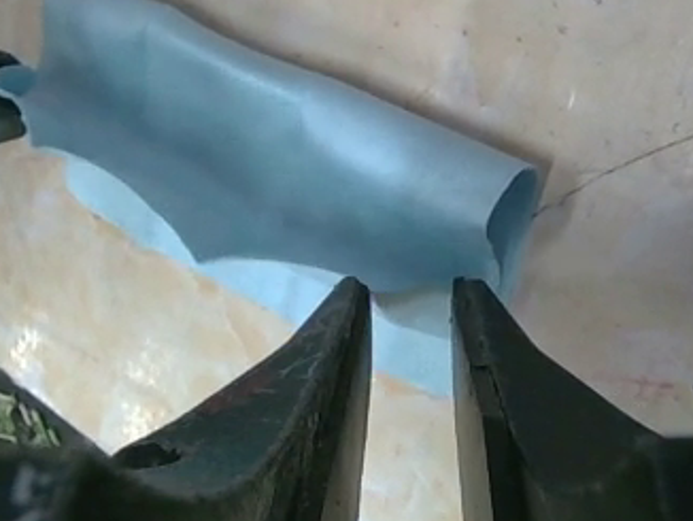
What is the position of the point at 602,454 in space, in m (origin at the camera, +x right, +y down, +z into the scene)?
(0.023, 0.017, 0.073)

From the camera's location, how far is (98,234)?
9.24 inches

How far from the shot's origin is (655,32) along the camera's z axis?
0.452 ft

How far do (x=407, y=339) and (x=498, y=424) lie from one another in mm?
85

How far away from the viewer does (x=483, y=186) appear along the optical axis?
148 mm

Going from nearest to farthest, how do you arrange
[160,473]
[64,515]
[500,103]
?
[64,515] → [160,473] → [500,103]

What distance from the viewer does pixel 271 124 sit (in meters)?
0.179

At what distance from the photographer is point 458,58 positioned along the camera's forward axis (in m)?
0.161

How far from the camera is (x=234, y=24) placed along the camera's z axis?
0.194 metres

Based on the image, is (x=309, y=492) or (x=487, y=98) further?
(x=487, y=98)

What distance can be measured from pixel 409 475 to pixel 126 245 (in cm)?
9.8

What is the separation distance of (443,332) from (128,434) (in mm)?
113

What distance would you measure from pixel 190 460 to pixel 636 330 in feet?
0.329

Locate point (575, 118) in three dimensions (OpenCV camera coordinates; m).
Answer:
(0.042, -0.026, 0.149)

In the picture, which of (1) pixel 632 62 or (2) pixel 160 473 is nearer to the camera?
(2) pixel 160 473

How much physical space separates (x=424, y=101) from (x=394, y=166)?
18 mm

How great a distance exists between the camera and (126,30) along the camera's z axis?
0.199m

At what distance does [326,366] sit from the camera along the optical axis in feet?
0.337

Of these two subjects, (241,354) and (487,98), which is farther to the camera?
(241,354)

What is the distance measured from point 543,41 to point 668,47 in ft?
0.078

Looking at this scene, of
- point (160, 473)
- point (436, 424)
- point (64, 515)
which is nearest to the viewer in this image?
point (64, 515)

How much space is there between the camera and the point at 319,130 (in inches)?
6.69

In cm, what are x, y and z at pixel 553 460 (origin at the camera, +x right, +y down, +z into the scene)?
(1.8, 1.7, 7.2)
